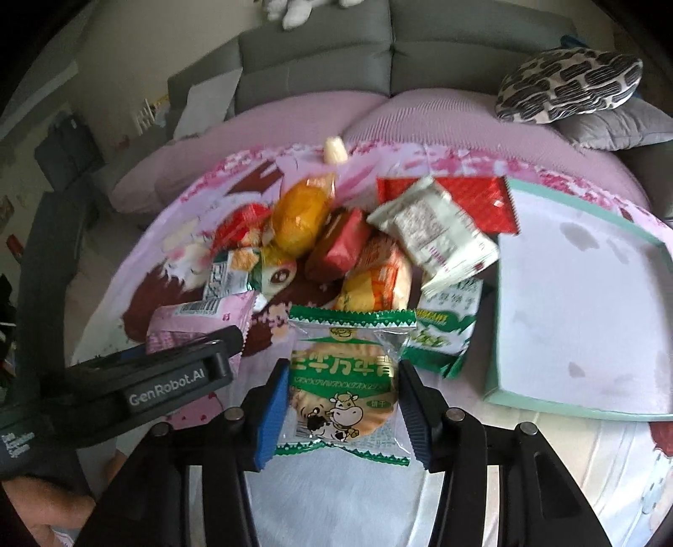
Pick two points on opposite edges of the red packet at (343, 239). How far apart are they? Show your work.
True span ≈ 6.9 cm
Opposite edges: (318, 282), (361, 210)
Span in the image = √((361 - 318)² + (282 - 210)²) = 84 px
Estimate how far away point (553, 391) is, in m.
0.124
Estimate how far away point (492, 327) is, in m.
0.166
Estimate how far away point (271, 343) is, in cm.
19.6
